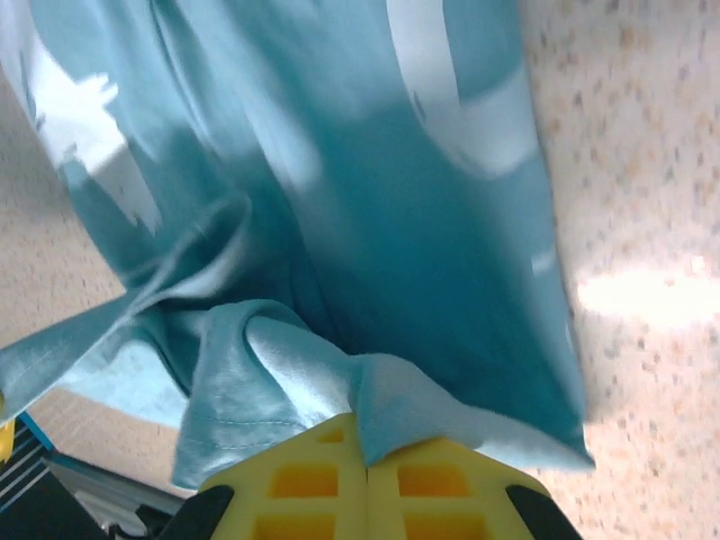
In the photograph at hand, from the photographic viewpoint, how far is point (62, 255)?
28.7 centimetres

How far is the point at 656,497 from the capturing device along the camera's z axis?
17.9 centimetres

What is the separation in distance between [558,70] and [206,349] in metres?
0.134

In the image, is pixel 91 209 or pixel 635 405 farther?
pixel 91 209

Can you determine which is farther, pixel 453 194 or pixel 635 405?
pixel 635 405

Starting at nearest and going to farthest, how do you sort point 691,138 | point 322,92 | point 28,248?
point 691,138 → point 322,92 → point 28,248

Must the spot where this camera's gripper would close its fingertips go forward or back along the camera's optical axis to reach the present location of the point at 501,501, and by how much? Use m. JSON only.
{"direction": "back", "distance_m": 0.035}

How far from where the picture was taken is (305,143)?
0.150 metres

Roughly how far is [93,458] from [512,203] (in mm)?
572

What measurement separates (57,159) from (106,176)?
0.067 feet

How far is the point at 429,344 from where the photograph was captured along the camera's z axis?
172 millimetres

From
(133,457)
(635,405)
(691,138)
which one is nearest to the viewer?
(691,138)

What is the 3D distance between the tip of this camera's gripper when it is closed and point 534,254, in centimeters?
8.1

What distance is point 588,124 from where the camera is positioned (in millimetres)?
121

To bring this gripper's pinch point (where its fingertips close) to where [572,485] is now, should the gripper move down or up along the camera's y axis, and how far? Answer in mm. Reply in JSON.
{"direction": "down", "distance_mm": 60}

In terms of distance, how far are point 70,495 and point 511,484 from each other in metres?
0.798

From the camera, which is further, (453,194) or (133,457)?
(133,457)

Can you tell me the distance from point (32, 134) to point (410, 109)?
0.218 m

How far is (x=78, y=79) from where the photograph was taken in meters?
0.174

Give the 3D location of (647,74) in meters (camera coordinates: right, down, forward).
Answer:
(0.072, -0.050, 0.110)

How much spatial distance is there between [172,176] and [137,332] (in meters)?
0.069

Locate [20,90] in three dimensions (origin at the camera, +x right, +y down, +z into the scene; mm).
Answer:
(-144, -78, 184)

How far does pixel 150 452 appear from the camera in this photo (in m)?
0.413

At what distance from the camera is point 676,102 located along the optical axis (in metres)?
0.110

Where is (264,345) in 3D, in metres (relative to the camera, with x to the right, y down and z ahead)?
(-0.029, 0.021, 0.131)

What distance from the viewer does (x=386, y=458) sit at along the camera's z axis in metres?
0.071

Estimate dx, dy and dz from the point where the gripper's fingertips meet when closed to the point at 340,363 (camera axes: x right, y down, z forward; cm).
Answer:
(-0.7, -1.2, 2.0)
